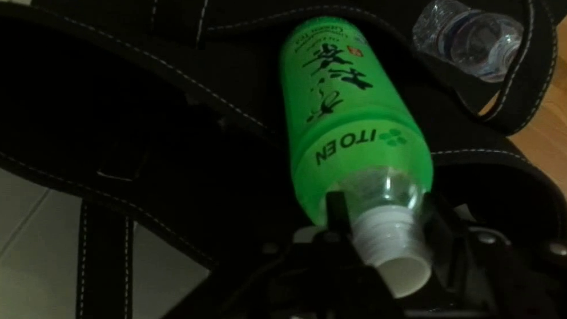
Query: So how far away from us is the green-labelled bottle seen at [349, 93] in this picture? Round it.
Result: Close to 20 centimeters.
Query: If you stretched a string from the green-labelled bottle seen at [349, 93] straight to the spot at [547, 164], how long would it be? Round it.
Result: Estimated: 125 centimeters.
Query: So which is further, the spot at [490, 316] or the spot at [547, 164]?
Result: The spot at [547, 164] is the farther one.
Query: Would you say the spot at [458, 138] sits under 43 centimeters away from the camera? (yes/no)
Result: yes
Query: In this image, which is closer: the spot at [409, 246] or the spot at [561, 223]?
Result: It looks like the spot at [409, 246] is nearer.
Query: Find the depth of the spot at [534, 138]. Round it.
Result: Depth: 115 centimeters.
